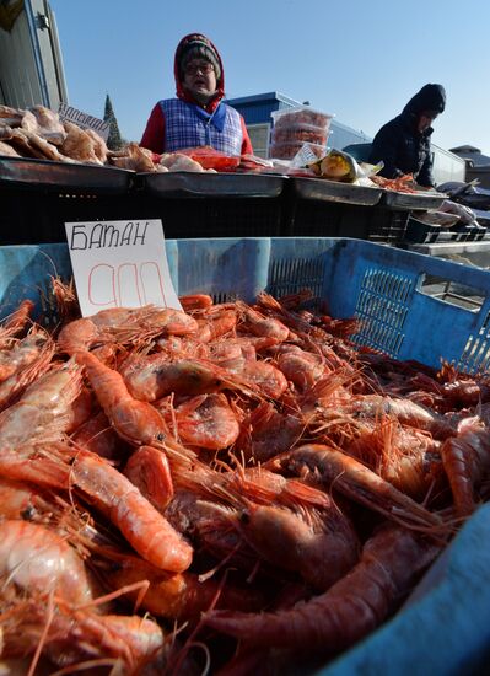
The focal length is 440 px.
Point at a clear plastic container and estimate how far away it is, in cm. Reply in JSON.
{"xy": [301, 117], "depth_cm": 135.2}
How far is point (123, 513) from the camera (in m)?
0.434
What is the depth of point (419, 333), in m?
0.764
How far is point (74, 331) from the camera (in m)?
0.612
